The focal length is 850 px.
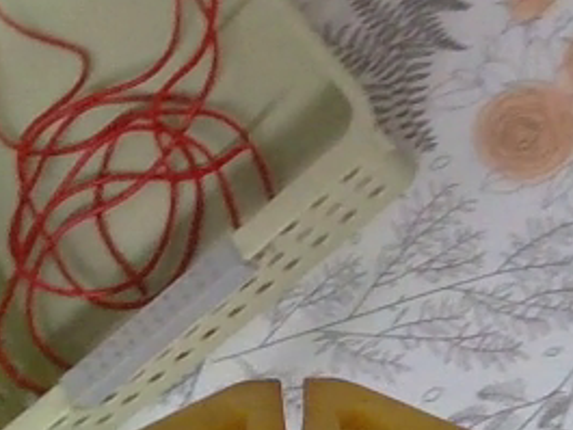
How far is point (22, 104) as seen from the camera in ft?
1.456

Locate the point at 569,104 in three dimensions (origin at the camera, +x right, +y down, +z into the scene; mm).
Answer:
(110, -43, 326)

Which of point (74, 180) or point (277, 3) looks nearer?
point (277, 3)

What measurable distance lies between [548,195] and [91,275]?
0.682ft

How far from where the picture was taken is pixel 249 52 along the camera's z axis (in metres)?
0.389

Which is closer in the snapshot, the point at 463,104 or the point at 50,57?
the point at 463,104

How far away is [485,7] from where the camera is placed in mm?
348

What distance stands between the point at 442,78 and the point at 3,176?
0.232 metres

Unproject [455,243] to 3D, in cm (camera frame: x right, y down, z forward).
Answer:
(6.6, 1.0, 33.4)

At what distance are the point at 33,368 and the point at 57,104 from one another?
130mm

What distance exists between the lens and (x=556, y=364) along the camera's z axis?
30.9 cm

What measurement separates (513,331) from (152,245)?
164mm

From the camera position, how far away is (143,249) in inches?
15.41

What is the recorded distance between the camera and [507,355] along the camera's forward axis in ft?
1.042

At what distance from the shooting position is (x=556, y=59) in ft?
1.087

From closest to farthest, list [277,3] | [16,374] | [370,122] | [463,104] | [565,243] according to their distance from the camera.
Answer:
[370,122] < [277,3] < [565,243] < [463,104] < [16,374]

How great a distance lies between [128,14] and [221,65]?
0.225 feet

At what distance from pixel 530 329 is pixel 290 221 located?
0.335ft

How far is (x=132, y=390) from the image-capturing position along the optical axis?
349 millimetres

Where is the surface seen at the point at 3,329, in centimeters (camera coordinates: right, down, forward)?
(-12.9, 5.1, 39.1)

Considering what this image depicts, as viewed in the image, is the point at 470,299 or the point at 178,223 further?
the point at 178,223

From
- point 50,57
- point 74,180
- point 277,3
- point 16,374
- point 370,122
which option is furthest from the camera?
point 50,57

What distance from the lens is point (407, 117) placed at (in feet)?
1.159
